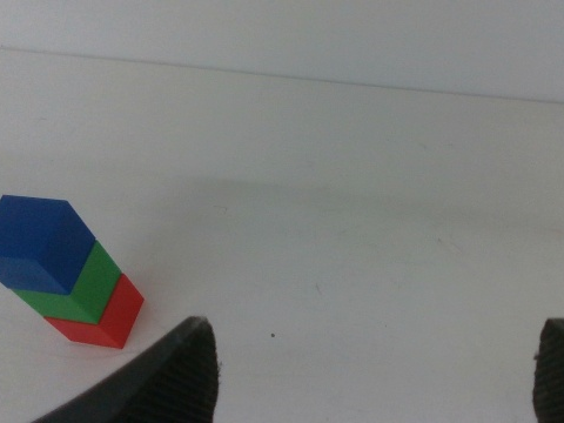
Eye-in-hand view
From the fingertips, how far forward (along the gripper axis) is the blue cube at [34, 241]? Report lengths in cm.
22.9 centimetres
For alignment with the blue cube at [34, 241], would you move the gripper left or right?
left
